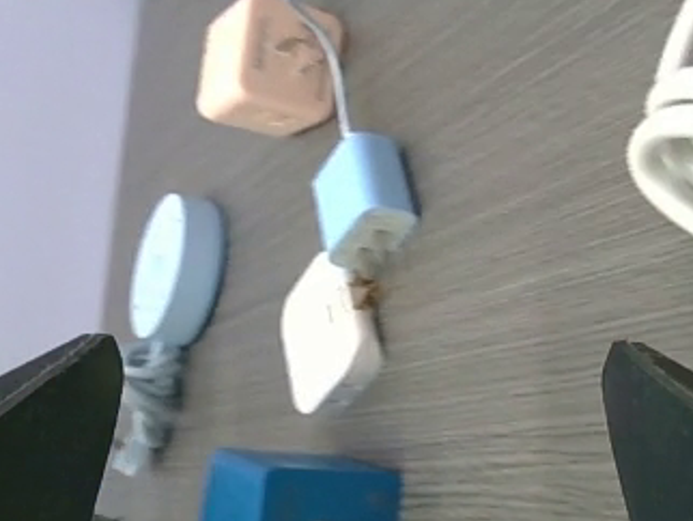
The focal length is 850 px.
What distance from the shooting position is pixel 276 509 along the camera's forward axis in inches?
11.83

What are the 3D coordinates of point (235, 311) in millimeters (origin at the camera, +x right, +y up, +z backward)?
(-67, -31, -515)

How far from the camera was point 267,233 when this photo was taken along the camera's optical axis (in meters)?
0.489

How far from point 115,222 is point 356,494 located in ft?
1.909

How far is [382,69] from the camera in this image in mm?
397

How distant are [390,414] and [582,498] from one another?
0.111m

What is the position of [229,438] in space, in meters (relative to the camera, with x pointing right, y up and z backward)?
(-0.068, -0.103, -0.489)

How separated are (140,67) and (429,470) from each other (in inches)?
25.76

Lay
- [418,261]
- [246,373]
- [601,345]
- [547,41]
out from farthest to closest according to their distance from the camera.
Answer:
[246,373]
[418,261]
[547,41]
[601,345]

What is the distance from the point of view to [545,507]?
0.256 m

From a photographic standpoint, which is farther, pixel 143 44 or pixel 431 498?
pixel 143 44

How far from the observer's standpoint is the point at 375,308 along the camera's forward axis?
366 mm

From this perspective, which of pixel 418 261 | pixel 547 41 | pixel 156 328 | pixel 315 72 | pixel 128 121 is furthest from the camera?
pixel 128 121

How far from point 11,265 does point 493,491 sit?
679 mm

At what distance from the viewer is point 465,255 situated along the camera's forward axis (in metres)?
0.315

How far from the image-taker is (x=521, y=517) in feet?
0.870

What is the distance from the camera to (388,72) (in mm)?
392

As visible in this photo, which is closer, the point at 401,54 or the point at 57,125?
the point at 401,54

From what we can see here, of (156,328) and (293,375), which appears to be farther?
(156,328)

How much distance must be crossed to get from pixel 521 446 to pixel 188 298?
12.13 inches

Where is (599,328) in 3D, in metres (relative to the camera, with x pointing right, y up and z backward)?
(0.075, -0.020, -0.249)

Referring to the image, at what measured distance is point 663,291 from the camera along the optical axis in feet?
0.754

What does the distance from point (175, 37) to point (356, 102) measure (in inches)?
15.42
